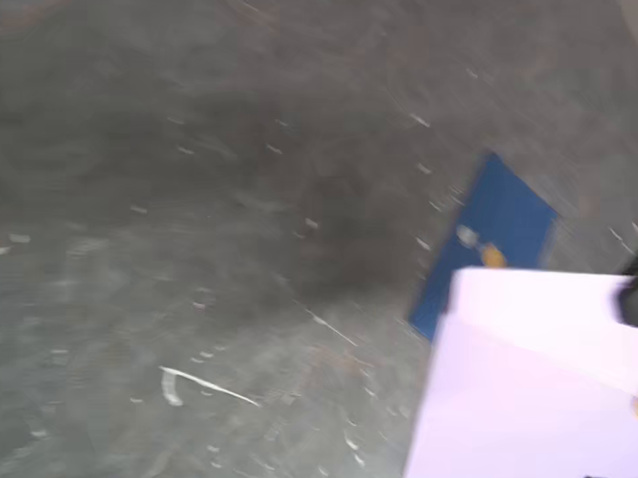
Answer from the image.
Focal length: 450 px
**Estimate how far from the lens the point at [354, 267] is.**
38.8cm

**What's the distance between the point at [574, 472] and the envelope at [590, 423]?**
2.9cm

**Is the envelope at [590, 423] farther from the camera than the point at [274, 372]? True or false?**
False

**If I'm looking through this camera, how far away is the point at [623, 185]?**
55.0cm

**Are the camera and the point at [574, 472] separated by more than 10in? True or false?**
False

